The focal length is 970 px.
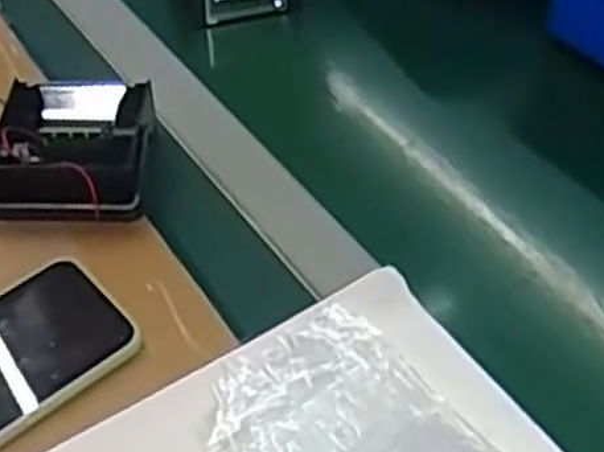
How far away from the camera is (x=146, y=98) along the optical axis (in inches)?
22.98

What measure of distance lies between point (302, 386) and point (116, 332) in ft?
0.321

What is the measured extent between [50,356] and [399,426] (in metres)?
0.175

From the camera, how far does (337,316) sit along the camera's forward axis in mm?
499

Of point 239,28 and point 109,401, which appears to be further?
point 239,28

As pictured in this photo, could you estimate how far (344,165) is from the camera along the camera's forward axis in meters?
0.805

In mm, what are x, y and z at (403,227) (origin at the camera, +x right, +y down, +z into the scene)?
(86, 1, 827)

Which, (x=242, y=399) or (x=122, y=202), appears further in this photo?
(x=122, y=202)

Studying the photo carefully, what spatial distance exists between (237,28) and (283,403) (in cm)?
36.0

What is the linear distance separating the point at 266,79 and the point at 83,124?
221 millimetres

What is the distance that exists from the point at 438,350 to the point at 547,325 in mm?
339

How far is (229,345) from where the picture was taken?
1.627 ft

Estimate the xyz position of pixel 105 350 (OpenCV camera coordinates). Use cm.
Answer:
(-9.8, 6.2, 48.3)

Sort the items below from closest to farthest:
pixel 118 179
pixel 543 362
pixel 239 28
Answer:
pixel 118 179, pixel 239 28, pixel 543 362

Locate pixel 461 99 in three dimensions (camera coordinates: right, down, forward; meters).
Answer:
(0.131, -0.103, 0.796)

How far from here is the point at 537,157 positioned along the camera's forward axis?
0.803 meters

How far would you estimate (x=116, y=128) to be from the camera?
0.568 m

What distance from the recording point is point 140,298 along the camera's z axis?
520 millimetres

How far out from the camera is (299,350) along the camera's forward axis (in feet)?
1.580

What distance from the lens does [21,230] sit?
55.2 cm

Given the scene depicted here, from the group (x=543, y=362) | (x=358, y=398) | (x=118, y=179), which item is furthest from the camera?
(x=543, y=362)

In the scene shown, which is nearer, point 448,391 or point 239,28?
point 448,391
